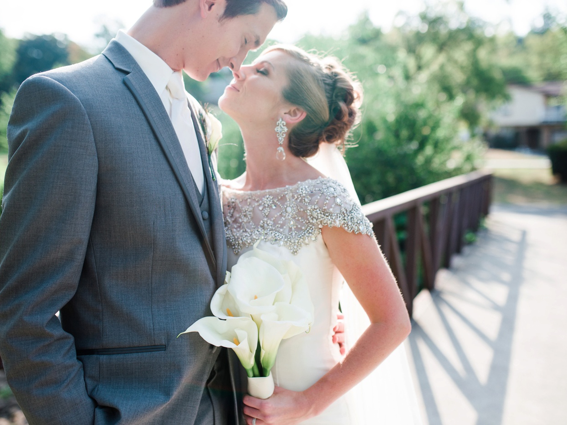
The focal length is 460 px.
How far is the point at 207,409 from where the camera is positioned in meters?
1.37

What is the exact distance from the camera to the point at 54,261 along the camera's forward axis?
107 centimetres

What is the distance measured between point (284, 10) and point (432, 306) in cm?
418

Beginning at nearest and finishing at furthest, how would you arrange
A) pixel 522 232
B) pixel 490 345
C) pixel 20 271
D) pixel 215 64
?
1. pixel 20 271
2. pixel 215 64
3. pixel 490 345
4. pixel 522 232

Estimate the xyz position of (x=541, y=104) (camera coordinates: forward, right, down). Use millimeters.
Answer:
(44291, 24648, -10331)

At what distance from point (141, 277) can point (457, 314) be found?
427 centimetres

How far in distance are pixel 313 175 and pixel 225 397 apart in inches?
37.2

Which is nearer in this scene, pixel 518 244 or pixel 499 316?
pixel 499 316

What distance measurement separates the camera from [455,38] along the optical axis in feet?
71.0

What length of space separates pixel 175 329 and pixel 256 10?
1054 mm

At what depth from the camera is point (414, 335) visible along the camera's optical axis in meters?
4.27

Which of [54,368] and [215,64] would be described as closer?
[54,368]

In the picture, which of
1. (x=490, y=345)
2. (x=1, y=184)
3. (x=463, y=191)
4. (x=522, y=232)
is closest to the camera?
(x=490, y=345)

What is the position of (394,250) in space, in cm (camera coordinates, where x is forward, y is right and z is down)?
(406, 98, 34)

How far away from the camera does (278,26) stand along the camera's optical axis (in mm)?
1691

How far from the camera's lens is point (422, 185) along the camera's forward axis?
8386mm

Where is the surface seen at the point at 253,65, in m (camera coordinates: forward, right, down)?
(1.96, -0.13, -0.62)

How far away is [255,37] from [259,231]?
2.35 ft

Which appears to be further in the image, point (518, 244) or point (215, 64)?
point (518, 244)

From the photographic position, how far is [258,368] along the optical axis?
1.45m

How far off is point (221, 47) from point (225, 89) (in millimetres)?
517

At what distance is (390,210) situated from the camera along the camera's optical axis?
382 centimetres

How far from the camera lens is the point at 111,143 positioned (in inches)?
46.1
